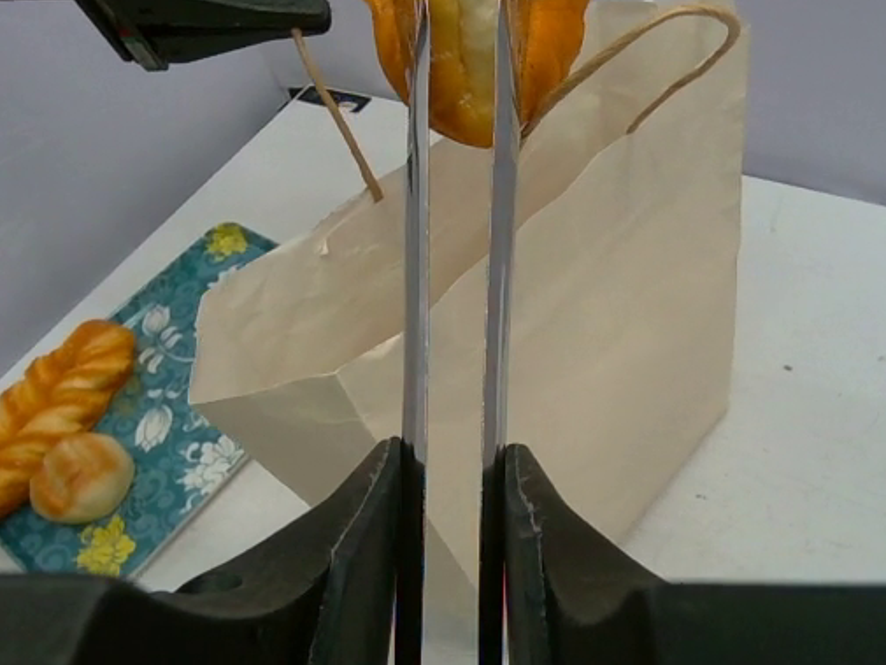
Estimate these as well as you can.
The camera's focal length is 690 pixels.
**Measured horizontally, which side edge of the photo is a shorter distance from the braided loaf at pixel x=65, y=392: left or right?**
left

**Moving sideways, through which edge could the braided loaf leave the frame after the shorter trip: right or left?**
left

